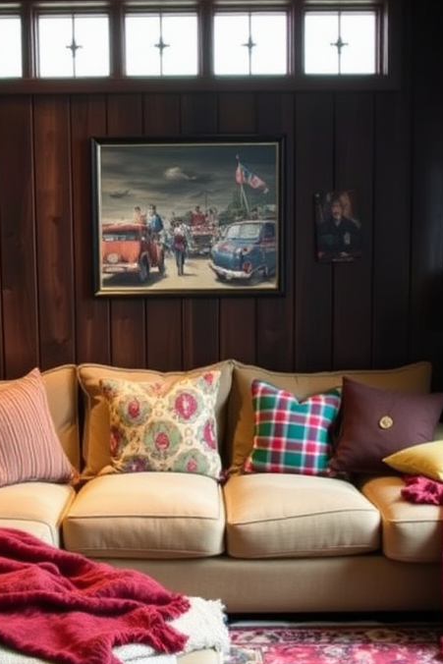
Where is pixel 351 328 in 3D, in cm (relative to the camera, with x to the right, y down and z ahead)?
(57, -1, 462)

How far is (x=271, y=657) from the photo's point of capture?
11.1ft

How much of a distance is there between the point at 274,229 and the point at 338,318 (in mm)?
483

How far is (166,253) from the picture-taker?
14.9 feet

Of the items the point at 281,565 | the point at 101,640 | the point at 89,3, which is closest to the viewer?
the point at 101,640

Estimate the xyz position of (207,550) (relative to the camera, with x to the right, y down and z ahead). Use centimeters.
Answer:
(-5, 76, 358)

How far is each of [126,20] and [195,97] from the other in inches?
17.5

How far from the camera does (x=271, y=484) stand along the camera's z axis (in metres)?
3.87

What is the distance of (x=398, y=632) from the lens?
11.8 feet

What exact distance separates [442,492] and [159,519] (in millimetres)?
995

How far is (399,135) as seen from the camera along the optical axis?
15.0ft

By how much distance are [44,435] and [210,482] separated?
2.24 ft

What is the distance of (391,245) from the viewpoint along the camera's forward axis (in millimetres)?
4596

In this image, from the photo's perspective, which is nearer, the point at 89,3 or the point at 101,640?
the point at 101,640

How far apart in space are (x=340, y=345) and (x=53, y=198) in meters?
1.41

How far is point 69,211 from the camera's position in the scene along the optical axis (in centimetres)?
452

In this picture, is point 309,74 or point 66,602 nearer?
point 66,602

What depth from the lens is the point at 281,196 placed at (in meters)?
4.54

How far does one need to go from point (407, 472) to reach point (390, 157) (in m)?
1.45

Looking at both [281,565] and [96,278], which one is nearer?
[281,565]

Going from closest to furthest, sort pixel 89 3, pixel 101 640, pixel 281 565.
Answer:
pixel 101 640 < pixel 281 565 < pixel 89 3

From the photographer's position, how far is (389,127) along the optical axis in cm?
456

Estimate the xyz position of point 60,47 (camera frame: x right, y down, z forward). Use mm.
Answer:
(-697, -1225, 4515)
